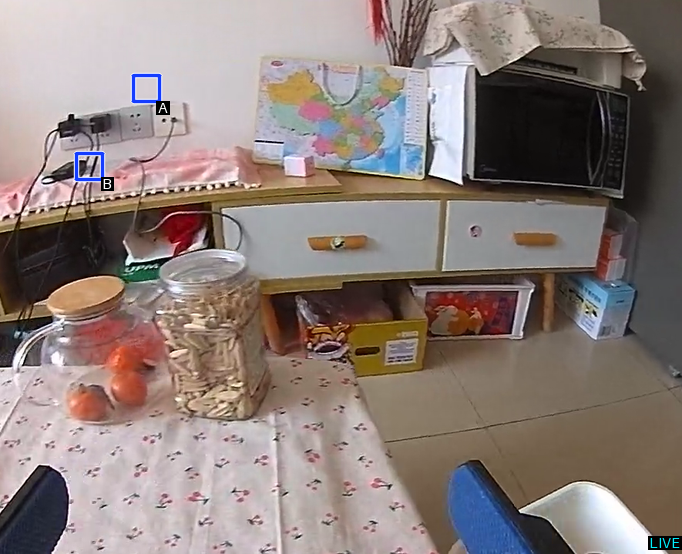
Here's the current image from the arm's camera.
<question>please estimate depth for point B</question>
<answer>Looks like 100 centimeters.</answer>
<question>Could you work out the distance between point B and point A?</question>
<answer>My estimate is 25 centimeters.</answer>
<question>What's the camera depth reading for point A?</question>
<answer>107 centimeters or so.</answer>
